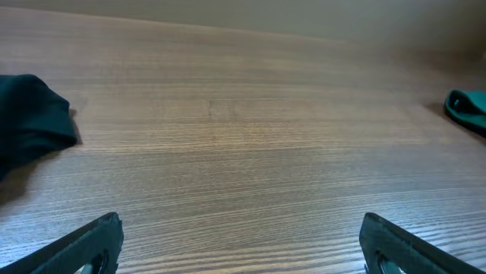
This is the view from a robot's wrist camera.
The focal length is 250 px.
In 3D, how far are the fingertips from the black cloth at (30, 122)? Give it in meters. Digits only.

0.267

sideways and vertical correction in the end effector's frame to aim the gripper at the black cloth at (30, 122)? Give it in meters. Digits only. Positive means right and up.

[-0.215, -0.023]

